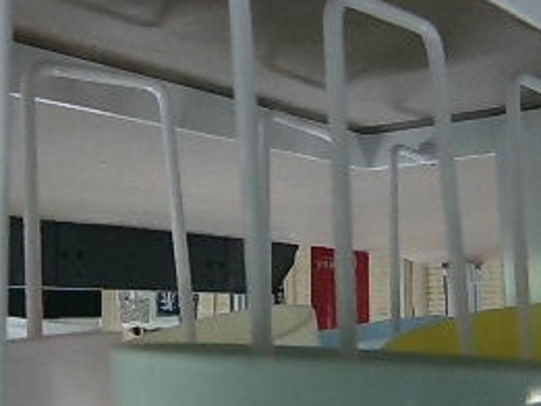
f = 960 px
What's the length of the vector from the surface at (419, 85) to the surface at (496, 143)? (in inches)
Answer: 2.3in
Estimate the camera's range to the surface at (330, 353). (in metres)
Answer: 0.122m
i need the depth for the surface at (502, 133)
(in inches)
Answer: 13.6in
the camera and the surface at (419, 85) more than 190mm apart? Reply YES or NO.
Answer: YES
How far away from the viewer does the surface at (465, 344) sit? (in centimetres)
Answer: 23.1cm
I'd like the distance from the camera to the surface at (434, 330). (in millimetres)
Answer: 243mm
